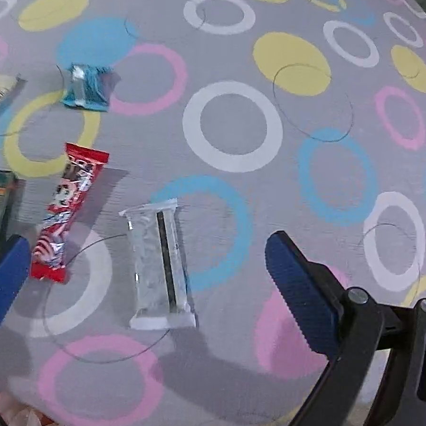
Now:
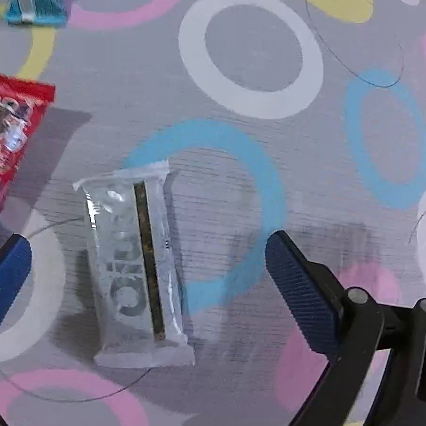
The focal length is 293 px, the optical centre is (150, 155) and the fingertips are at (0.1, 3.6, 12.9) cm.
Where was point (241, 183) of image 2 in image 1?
[223, 212]
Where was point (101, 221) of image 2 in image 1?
[137, 233]
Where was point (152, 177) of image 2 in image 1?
[167, 209]
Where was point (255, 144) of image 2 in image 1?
[232, 188]
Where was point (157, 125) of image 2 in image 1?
[170, 178]
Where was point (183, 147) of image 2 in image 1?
[186, 191]
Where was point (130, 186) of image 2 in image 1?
[154, 213]
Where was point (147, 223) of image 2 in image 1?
[165, 234]
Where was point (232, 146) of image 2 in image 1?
[217, 190]
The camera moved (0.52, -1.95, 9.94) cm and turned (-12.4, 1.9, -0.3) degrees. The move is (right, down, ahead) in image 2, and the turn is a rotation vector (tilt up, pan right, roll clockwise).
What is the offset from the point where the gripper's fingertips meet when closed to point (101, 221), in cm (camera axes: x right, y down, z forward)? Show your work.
Same point in image 1: (137, 233)
Lens distortion: small
With the camera's turn undone = (137, 233) rotated by (12.4, -1.9, 0.3) degrees = (128, 168)
Shift in y = 168 - 221 = -53 px
Pixels from centre = 168 - 155 = 13 px
Depth = (focal length · move down - pixels from centre · move ahead) / shift = (293 · (-1.95) - 13 · 9.94) / (-53) = (-571.35 - 129.22) / (-53) = -700.57 / (-53) = 13.2 cm
Right of the camera = (x - centre x) · depth / focal length = (101 - 150) · 13.2 / 293 = -2.2 cm
Down from the camera = (y - centre y) · depth / focal length = (221 - 155) · 13.2 / 293 = 3.0 cm
Offset = (right, down, depth) - fingertips = (-2.2, 3.0, 13.2) - (0.1, 3.6, 12.9) = (-2.3, -0.6, 0.3) cm
Is that point where the fingertips would close? maybe
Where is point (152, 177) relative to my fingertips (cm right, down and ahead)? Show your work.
Same point in image 1: (167, 209)
Lens distortion: small
With the camera's turn undone = (167, 209) rotated by (12.4, -1.9, 0.3) degrees = (157, 145)
Shift in y = 145 - 177 = -32 px
Pixels from centre = 145 - 155 = -10 px
Depth = (focal length · move down - pixels from centre · move ahead) / shift = (293 · (-1.95) - (-10) · 9.94) / (-32) = (-571.35 - (-99.4)) / (-32) = -471.95 / (-32) = 14.7 cm
Right of the camera = (x - centre x) · depth / focal length = (152 - 150) · 14.7 / 293 = 0.1 cm
Down from the camera = (y - centre y) · depth / focal length = (177 - 155) · 14.7 / 293 = 1.1 cm
Offset = (right, down, depth) - fingertips = (0.1, 1.1, 14.7) - (0.1, 3.6, 12.9) = (0.0, -2.5, 1.8) cm
Is that point where the fingertips would close? no
